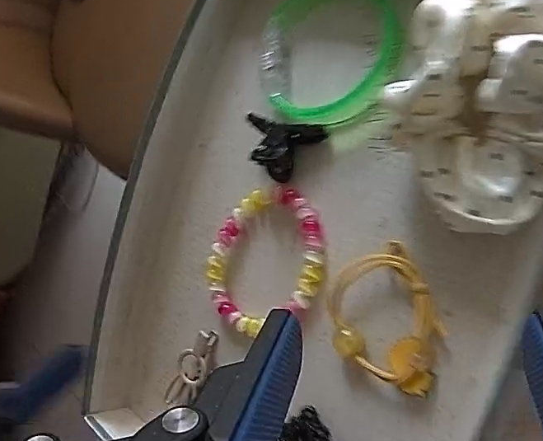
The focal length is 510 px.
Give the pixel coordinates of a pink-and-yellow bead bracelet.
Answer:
[268,267]

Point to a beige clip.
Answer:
(194, 366)

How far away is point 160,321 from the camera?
0.30 m

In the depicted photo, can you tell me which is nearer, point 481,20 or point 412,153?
point 481,20

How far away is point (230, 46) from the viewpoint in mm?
281

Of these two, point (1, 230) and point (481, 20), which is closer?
point (481, 20)

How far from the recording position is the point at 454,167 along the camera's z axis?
17.3 cm

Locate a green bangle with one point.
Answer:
(334,61)

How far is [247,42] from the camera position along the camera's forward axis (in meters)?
0.27

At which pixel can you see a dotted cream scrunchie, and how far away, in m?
(489, 110), 0.164 m

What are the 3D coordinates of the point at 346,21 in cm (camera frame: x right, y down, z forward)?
(3.4, -9.9, 23.7)

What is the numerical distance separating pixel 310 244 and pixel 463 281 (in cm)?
7.0

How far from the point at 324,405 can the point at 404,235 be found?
0.09 m

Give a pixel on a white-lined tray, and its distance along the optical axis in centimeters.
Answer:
[161,209], 29.0 centimeters

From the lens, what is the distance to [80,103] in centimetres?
62.4

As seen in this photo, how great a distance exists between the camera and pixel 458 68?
16.0 cm

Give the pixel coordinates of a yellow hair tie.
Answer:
(387, 321)

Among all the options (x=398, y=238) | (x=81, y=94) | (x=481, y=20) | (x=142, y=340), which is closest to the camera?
(x=481, y=20)

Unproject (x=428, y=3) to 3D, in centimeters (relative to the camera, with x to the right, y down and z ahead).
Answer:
(5.4, -8.0, 16.7)

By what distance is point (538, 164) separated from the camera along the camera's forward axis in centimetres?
16.3

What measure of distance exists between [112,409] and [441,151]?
25.4cm

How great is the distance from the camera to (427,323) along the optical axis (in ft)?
0.64
